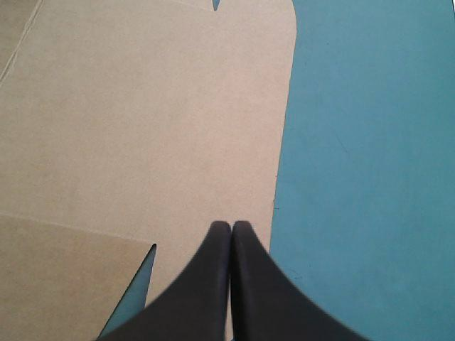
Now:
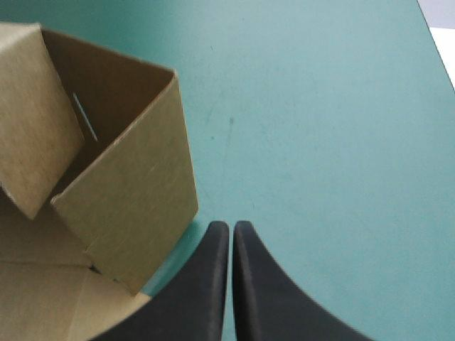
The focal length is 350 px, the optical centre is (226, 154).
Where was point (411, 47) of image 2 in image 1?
out of view
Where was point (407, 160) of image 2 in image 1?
[395, 86]
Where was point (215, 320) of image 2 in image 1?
on the gripper
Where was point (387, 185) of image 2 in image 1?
[371, 109]
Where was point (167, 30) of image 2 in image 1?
out of view
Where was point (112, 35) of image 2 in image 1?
out of view
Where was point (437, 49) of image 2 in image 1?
out of view
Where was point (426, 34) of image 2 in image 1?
out of view
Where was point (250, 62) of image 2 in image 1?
out of view
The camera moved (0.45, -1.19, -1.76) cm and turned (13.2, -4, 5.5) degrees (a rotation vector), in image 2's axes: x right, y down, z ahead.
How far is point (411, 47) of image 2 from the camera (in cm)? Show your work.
Match in image 1: out of view, so can't triangulate
Estimated depth ≈ 54.7 cm
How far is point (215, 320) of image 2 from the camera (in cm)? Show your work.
Match in image 1: it moves with the camera, so can't triangulate
Estimated depth ≈ 6.6 cm
